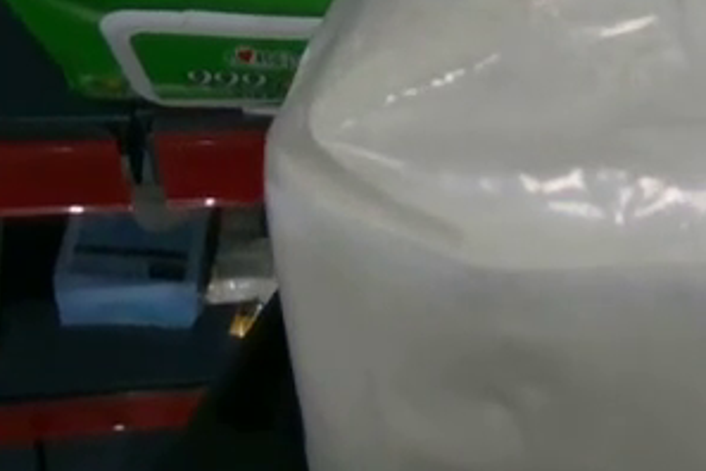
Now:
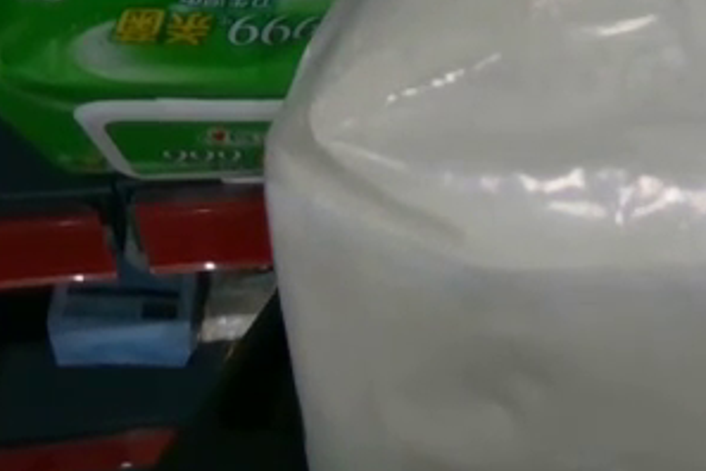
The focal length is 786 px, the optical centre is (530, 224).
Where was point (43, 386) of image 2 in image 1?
[47, 344]
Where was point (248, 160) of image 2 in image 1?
[271, 89]
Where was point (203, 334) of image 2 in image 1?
[210, 296]
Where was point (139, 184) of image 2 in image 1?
[158, 111]
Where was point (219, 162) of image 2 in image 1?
[243, 88]
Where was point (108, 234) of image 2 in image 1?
[125, 163]
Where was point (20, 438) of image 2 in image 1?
[21, 395]
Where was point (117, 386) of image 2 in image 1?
[121, 346]
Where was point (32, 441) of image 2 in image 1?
[33, 397]
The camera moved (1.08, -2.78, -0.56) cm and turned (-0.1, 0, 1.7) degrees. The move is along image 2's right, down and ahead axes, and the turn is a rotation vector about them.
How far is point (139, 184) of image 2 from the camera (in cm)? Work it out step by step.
In image 1: (158, 111)
Lens distortion: small
With the camera's turn undone = (158, 111) rotated by (0.1, 0, -1.7) degrees = (155, 121)
Shift in y = 121 - 184 = -63 px
Pixels from centre = 121 - 224 = -103 px
Depth = (focal length * move down - pixels from centre * move ahead) / shift = (786 * (-2.78) - (-103) * (-0.56)) / (-63) = (-2185.08 - 57.68) / (-63) = -2242.76 / (-63) = 35.6 cm
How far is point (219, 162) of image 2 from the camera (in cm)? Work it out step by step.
In image 1: (243, 88)
Lens distortion: small
With the camera's turn undone = (243, 88) rotated by (0.1, 0, -1.7) degrees = (239, 95)
Shift in y = 95 - 162 = -67 px
Pixels from centre = 95 - 224 = -129 px
Depth = (focal length * move down - pixels from centre * move ahead) / shift = (786 * (-2.78) - (-129) * (-0.56)) / (-67) = (-2185.08 - 72.24) / (-67) = -2257.32 / (-67) = 33.7 cm
